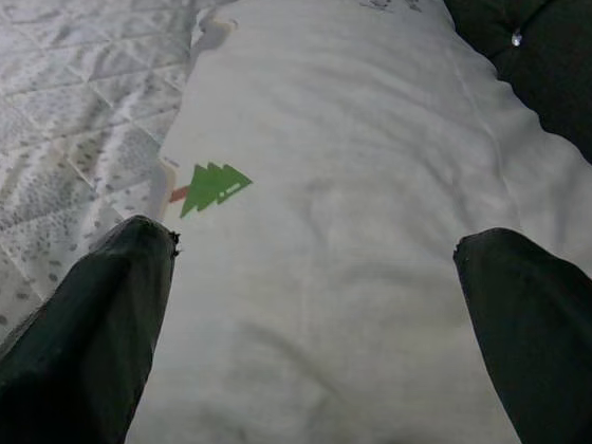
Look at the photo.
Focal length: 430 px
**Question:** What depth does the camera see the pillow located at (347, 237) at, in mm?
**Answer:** 209 millimetres

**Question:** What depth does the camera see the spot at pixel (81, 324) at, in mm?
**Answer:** 60 millimetres

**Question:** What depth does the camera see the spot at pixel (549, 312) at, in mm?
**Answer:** 71 millimetres

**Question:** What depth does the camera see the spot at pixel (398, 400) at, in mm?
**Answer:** 183 millimetres

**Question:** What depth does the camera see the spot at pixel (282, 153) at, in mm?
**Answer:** 248 millimetres

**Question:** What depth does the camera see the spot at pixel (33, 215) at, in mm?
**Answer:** 364 millimetres

